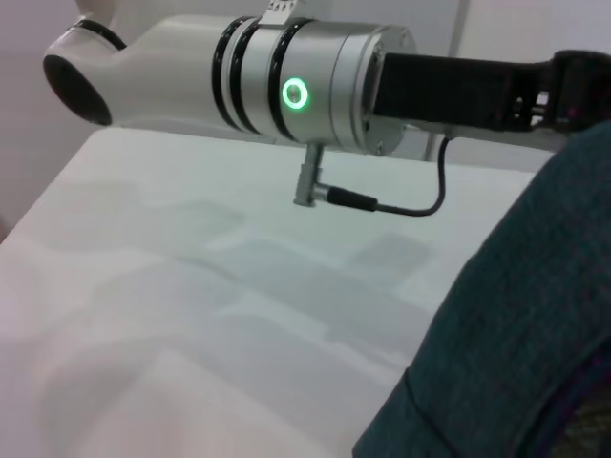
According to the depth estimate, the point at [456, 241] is 53.1 centimetres from the camera.
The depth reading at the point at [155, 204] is 49.2 centimetres.
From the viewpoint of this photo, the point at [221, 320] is 37.4 centimetres away.
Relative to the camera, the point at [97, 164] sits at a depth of 53.8 centimetres.
